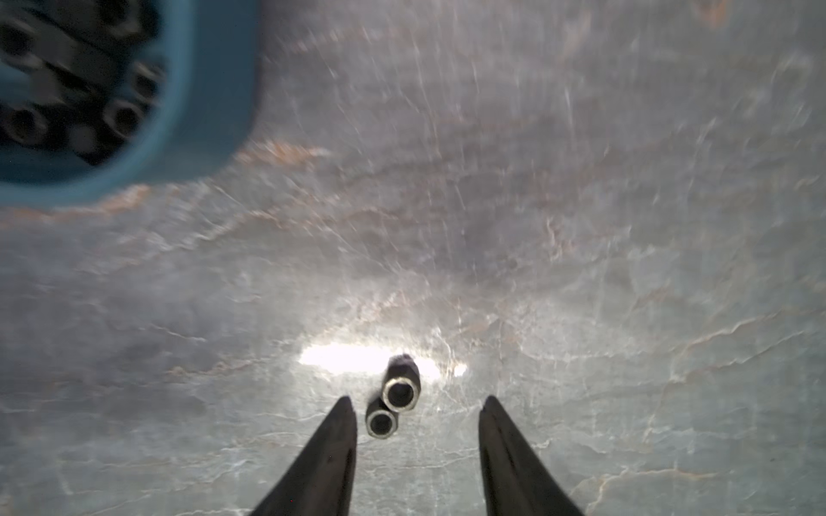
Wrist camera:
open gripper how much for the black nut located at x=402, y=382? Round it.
2 cm
